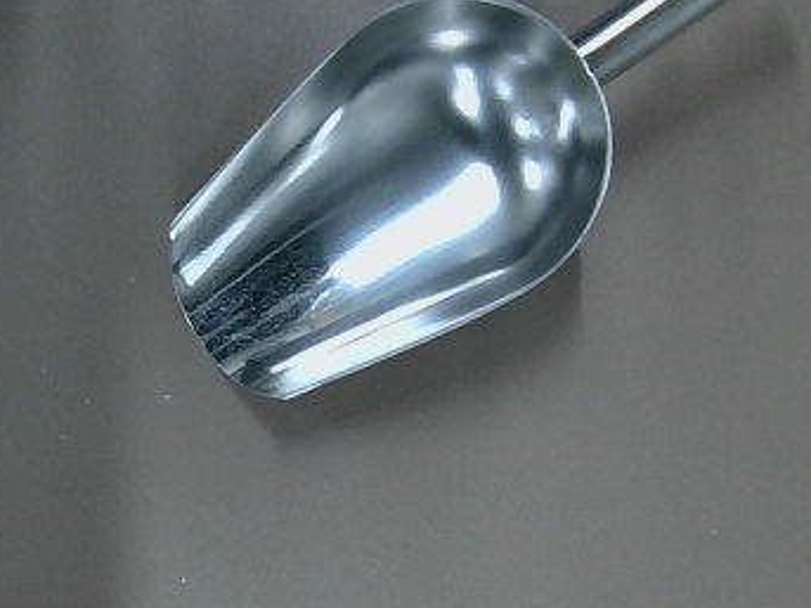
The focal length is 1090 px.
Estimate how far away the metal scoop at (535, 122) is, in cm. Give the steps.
True span ~ 8.4 cm
Opposite edges: (414, 0), (604, 191)
Span in pixels = sqrt((604 - 414)**2 + (191 - 0)**2) = 269 px
Distance = focal length * true span / span in pixels = 1090 * 8.4 / 269 = 34.0 cm
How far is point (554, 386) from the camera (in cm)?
37.6
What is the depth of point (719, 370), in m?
0.375
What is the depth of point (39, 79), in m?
0.379
